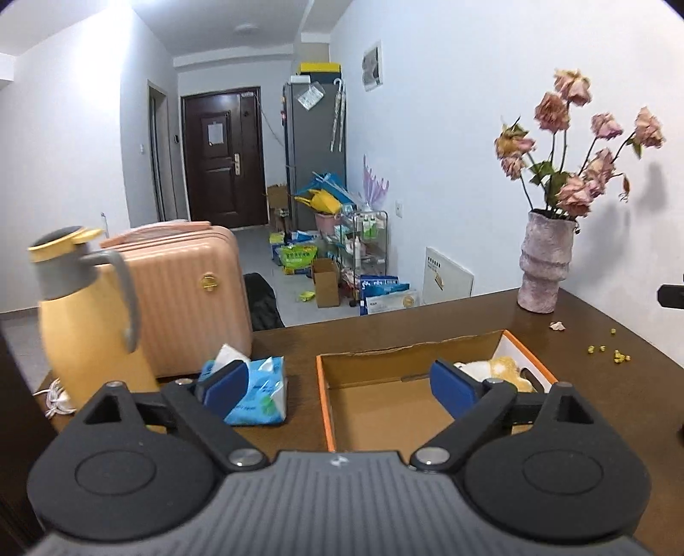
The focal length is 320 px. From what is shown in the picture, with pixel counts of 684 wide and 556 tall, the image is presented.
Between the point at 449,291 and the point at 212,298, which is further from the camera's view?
the point at 449,291

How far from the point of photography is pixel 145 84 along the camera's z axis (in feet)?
7.45

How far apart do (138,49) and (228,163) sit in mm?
2319

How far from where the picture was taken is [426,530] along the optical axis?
38mm

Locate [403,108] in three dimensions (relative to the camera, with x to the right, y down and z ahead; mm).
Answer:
(367, -1054, 1664)

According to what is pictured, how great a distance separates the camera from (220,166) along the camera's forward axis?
4.15m

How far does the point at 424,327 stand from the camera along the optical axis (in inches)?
26.01

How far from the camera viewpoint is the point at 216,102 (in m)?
3.75

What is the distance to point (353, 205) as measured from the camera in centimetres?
241.1

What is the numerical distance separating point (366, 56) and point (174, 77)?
10.010 ft

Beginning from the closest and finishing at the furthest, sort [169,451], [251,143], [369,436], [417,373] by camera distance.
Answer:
[169,451], [369,436], [417,373], [251,143]

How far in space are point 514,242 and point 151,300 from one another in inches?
43.95

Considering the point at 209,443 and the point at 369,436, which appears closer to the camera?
the point at 209,443

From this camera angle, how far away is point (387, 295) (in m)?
1.85

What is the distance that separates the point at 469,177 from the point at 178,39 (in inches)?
146.13

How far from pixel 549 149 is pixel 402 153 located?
1.13 m

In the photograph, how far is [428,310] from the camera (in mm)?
728

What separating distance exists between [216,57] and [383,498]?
4776 mm

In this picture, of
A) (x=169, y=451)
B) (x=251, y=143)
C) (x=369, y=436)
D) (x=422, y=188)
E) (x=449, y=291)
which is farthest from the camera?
(x=251, y=143)

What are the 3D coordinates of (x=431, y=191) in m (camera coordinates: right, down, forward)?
(0.468, -0.491, 1.560)

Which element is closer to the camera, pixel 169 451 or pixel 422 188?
pixel 169 451

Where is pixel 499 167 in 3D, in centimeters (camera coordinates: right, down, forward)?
(59.3, -44.4, 103.6)

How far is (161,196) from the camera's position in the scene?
3222 mm
